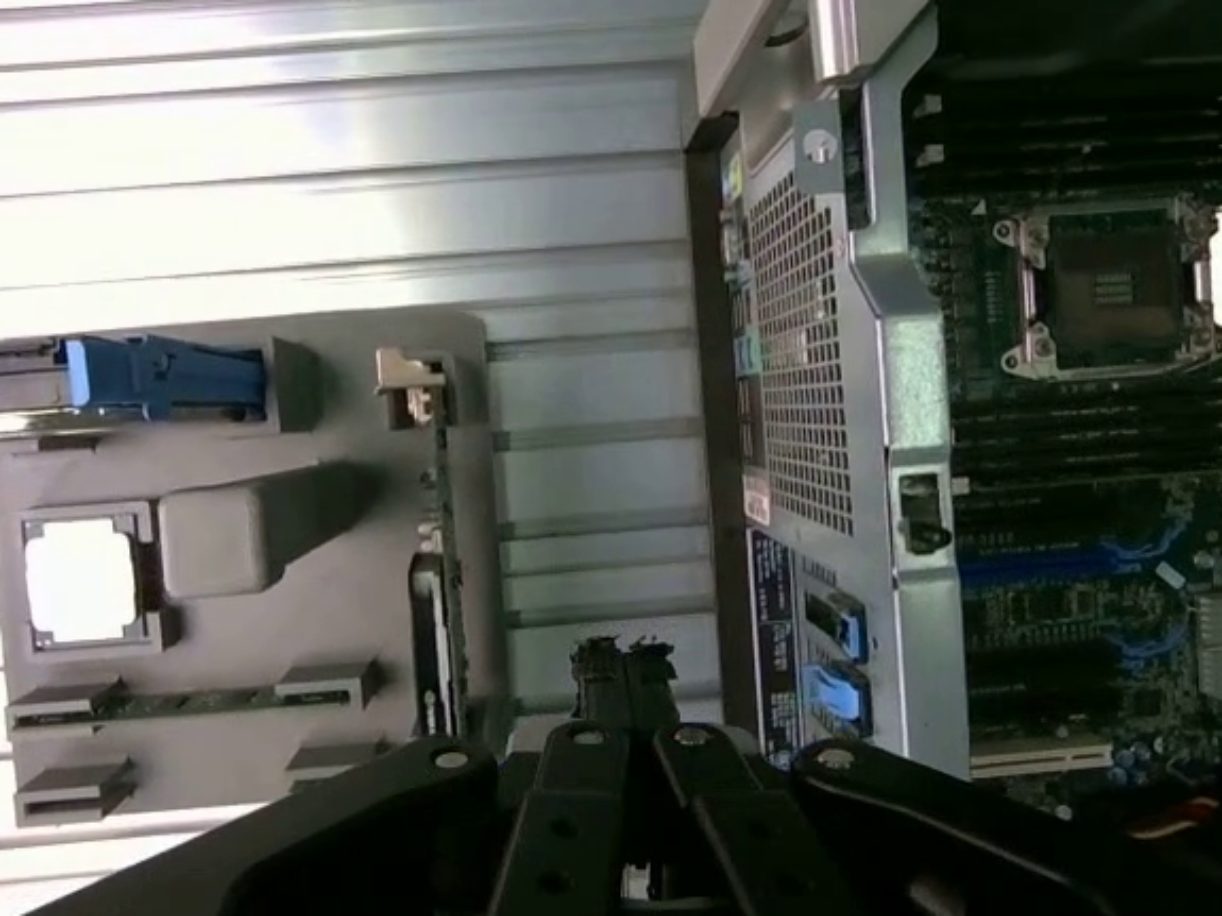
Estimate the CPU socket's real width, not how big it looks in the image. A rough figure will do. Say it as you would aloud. Eight centimetres.
